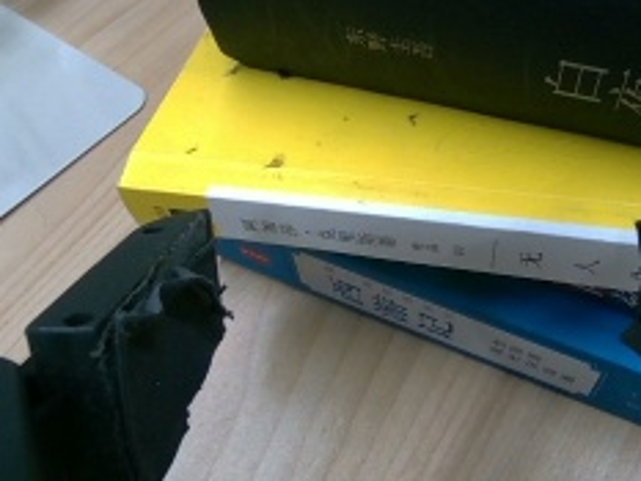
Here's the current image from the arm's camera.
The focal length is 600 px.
Range to point (273, 83) in millimetres? A rough figure will do. Spell it out.
One hundred forty-three millimetres
what is distance of point (537, 311) to the camera
Answer in millimetres. A rough figure will do. Spell it out.
One hundred thirty-six millimetres
How far into the scene is point (548, 471), counting from the camera in millimetres? A rough figure will do. Spell it out.
One hundred forty-two millimetres
How much distance lies between point (537, 311) and point (592, 430), point to point in millimetres? A rough figure will do. Spell it out.
Thirty-eight millimetres
